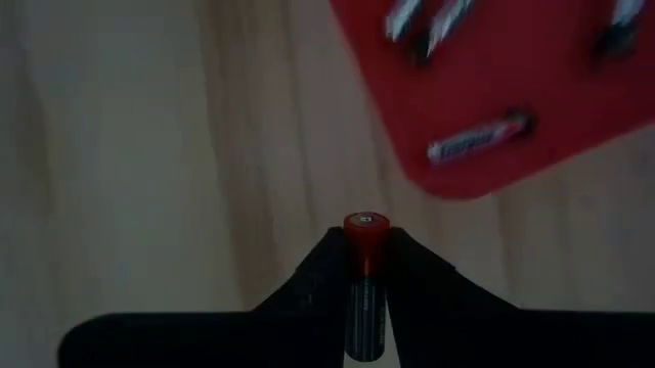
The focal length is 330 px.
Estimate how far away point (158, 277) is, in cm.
19.7
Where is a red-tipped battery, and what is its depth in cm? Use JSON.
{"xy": [366, 225], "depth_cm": 9.6}
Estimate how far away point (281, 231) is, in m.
0.183
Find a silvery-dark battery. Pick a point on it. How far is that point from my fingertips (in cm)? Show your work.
Where the fingertips would meet: at (363, 242), depth ≈ 10.9 cm
Silvery-dark battery: at (451, 148), depth ≈ 16.6 cm
Forward = object depth - fingertip depth = 16.6 - 10.9 = 5.7 cm
Right of the fingertips ≈ 5.0 cm
Down from the fingertips ≈ -3.7 cm
Total distance = √(forward² + right² + down²) = √(5.7² + 5.0² + (-3.7)²) = 8.4 cm
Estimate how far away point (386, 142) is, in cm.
17.2
